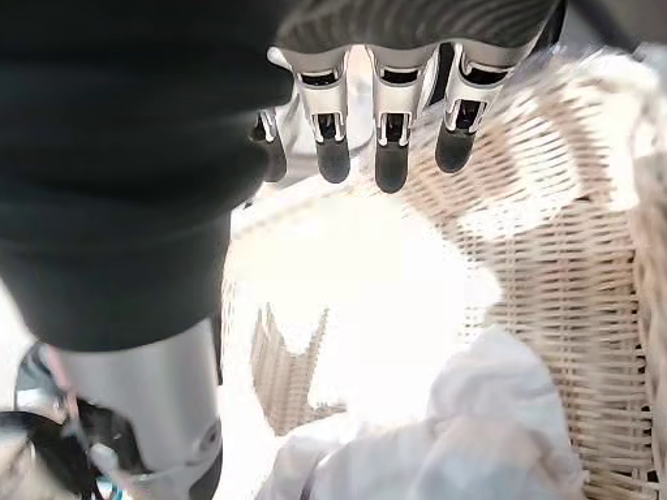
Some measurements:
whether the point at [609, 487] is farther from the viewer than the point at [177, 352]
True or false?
True
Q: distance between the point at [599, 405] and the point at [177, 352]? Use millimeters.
Approximately 223 mm
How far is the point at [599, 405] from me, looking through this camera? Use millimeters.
Approximately 207 mm
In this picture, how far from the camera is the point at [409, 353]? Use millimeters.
Approximately 271 mm
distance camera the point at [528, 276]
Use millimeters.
Approximately 248 mm
